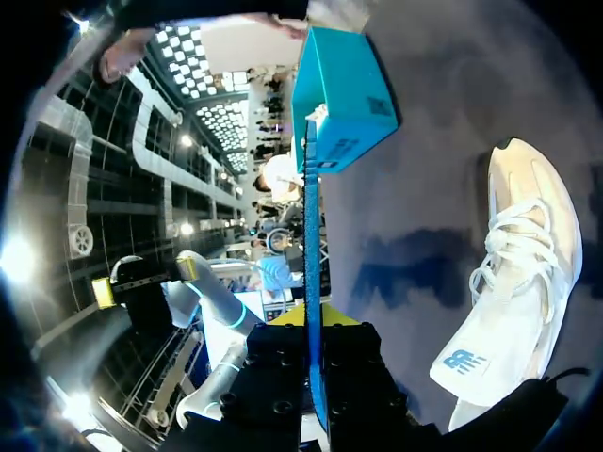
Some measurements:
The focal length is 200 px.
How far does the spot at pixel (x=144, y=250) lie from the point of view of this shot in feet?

14.8

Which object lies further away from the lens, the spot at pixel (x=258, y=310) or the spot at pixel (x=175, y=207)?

spot at pixel (x=175, y=207)

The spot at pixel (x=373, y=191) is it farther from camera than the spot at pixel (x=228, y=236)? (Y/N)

N

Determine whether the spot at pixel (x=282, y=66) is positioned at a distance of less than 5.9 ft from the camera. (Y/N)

N

